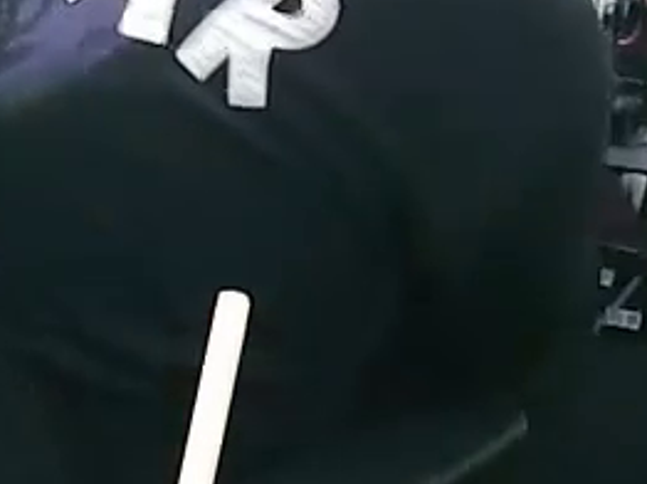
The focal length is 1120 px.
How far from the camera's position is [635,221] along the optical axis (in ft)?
3.67

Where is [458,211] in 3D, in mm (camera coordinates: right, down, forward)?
(59, -13, 524)

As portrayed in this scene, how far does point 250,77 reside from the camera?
19.28 inches

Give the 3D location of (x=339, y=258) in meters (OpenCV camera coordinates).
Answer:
(0.007, 0.008, 0.527)

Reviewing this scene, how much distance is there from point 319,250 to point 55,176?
0.13 m

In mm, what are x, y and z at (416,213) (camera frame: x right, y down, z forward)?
(41, -12, 520)

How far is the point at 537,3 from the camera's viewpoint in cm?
51.3

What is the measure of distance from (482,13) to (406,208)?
3.45 inches

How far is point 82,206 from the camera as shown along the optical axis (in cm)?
52.1

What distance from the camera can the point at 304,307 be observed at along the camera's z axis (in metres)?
0.53

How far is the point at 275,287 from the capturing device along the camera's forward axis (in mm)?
525

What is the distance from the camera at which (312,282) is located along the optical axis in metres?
0.53

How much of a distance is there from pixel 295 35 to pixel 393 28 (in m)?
0.04

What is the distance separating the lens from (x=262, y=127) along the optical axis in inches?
19.50

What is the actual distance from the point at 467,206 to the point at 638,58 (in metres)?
0.60

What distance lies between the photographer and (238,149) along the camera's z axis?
50.0 centimetres
